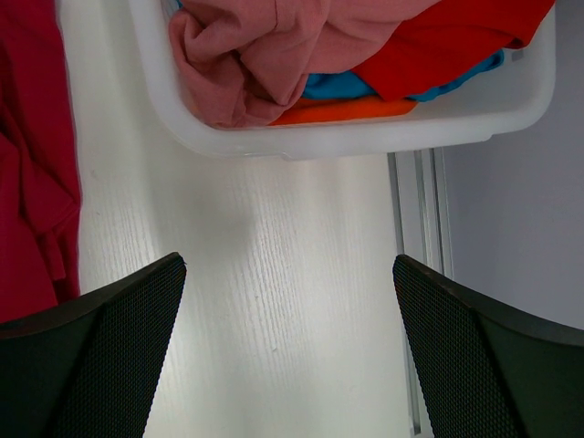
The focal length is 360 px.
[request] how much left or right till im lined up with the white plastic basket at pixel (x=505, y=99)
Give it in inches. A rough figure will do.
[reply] Something like 6 inches to the right.
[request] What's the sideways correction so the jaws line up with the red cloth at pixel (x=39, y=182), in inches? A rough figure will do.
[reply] Estimate: 6 inches to the left.
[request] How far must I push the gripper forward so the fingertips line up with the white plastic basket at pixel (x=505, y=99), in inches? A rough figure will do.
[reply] 6 inches or so.
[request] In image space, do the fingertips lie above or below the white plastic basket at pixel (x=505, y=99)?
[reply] In the picture, the fingertips are below the white plastic basket at pixel (x=505, y=99).
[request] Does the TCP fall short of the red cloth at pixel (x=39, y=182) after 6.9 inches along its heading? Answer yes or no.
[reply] no
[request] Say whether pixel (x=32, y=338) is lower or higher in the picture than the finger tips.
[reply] In the picture, pixel (x=32, y=338) appears lower than the finger tips.
